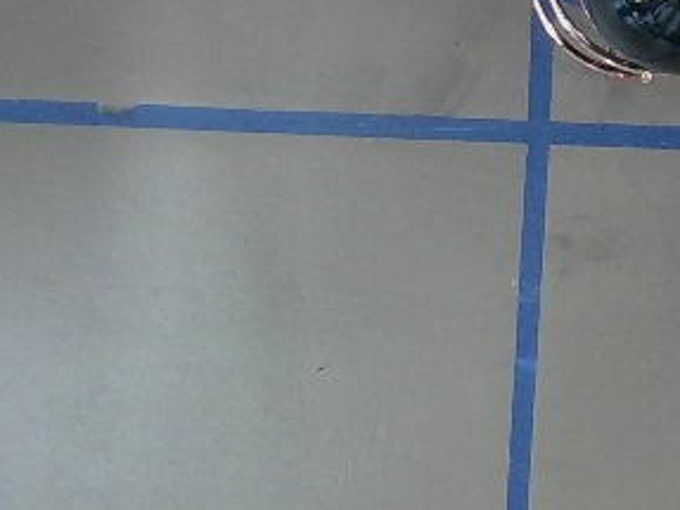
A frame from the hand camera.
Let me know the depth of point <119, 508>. I'd estimate 52.3 centimetres.
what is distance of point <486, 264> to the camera 48.7 centimetres or so.
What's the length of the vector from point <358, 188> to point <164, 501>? ~17.1 centimetres
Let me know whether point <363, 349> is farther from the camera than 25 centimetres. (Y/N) Y.
